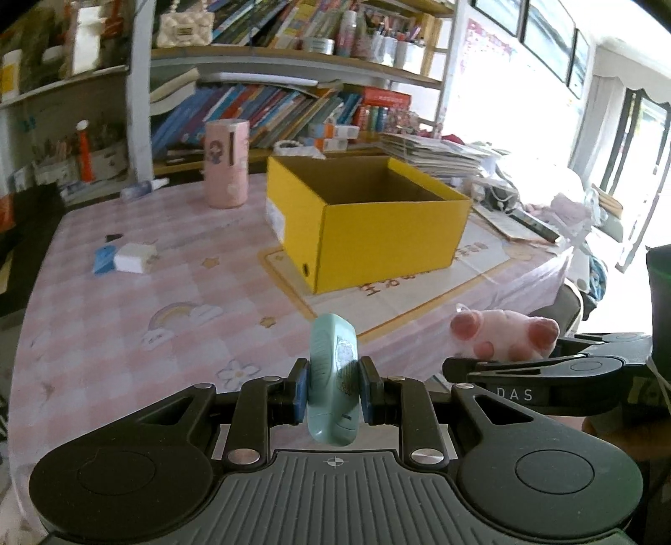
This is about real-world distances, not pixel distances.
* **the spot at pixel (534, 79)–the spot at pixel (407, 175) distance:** 215.4 cm
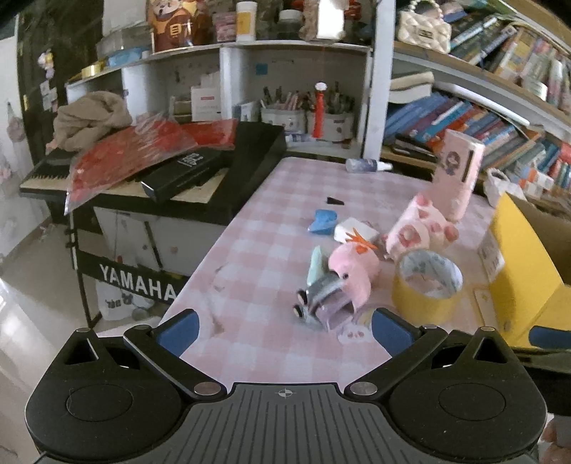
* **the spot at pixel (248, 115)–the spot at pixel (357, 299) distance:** 72.0 cm
